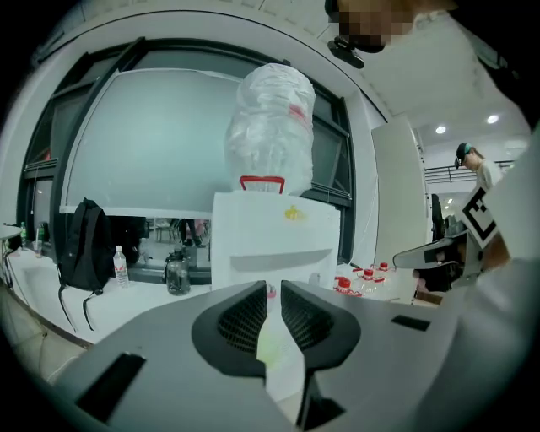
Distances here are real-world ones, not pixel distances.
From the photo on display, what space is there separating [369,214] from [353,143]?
0.840m

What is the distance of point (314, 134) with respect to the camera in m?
1.171

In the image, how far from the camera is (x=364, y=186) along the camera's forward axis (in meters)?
1.114

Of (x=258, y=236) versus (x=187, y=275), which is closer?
(x=258, y=236)

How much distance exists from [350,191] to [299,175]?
1193mm

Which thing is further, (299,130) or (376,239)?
(376,239)

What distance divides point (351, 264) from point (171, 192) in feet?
5.443

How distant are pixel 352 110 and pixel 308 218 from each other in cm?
186.5

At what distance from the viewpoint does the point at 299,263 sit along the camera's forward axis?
0.887ft

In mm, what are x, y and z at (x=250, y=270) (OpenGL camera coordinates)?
(-38, -97, -214)

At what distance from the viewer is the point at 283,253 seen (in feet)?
0.720

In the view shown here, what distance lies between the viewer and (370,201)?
1048mm

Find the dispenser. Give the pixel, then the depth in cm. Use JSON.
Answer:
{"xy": [274, 236], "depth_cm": 21.0}

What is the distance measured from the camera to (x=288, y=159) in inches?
10.93

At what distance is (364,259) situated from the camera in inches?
41.38

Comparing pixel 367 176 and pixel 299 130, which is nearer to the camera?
pixel 299 130

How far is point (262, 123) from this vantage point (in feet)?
0.817

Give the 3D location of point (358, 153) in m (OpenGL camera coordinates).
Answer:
(0.953, 0.691, -1.161)
